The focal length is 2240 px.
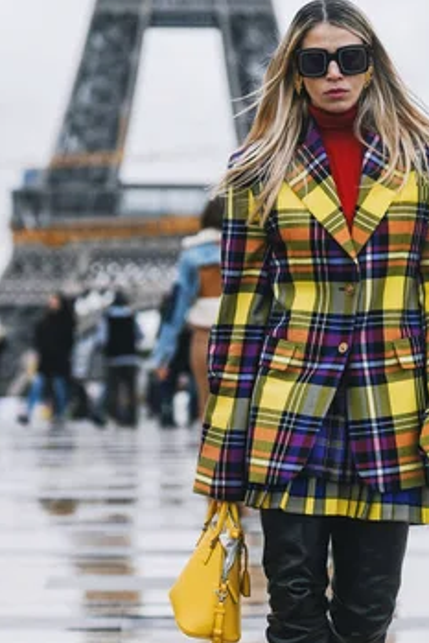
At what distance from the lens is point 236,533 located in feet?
14.5

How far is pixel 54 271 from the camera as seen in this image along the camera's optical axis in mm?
59214

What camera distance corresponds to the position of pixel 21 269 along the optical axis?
193ft

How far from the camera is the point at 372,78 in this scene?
4.56 m

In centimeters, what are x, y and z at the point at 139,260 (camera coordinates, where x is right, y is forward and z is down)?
(-215, 6394, -173)

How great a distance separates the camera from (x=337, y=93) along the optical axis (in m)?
4.47

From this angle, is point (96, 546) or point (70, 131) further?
point (70, 131)

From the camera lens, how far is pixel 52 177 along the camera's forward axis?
64.8 meters

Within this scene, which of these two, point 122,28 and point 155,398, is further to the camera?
point 122,28

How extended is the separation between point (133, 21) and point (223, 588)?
57810mm

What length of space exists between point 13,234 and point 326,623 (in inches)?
2384

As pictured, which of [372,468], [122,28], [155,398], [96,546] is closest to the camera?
[372,468]

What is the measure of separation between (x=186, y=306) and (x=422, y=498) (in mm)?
7212

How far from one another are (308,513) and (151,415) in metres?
25.8

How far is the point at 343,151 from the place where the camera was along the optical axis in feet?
14.9

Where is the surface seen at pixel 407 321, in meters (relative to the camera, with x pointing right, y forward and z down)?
(0.38, 4.42, 0.00)

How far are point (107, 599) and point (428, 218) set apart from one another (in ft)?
13.3

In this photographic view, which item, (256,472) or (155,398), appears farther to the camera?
(155,398)

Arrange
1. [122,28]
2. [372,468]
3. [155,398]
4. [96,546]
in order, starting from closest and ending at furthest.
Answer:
1. [372,468]
2. [96,546]
3. [155,398]
4. [122,28]

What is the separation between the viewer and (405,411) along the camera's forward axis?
4.36 meters

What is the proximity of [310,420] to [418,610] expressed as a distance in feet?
12.1

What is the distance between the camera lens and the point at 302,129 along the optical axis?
14.9ft

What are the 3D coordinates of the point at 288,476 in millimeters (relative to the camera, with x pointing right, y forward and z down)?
(141, 4296, 297)
